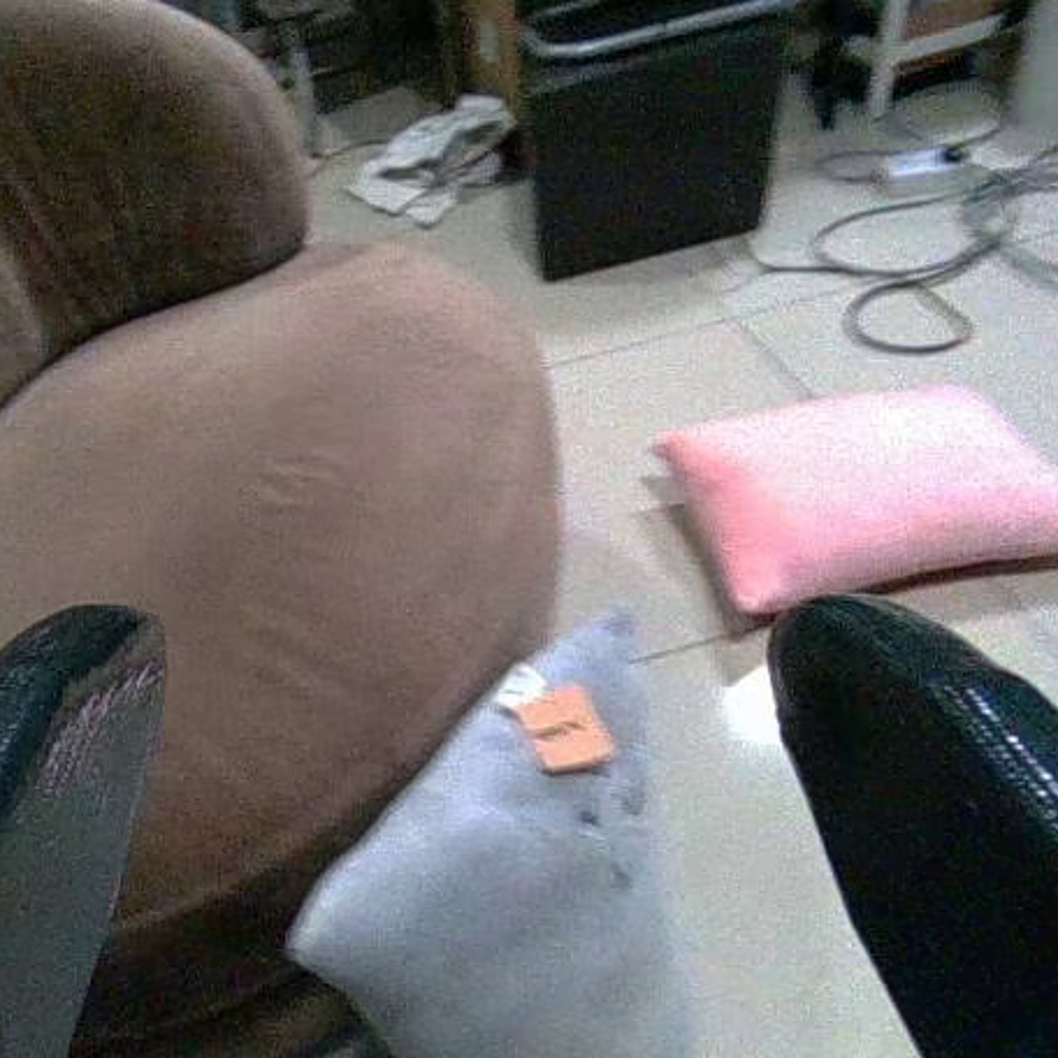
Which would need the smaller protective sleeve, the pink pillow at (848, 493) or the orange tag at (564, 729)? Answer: the orange tag
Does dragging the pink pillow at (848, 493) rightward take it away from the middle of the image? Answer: yes
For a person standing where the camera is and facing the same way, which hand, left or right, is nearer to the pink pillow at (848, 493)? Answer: right
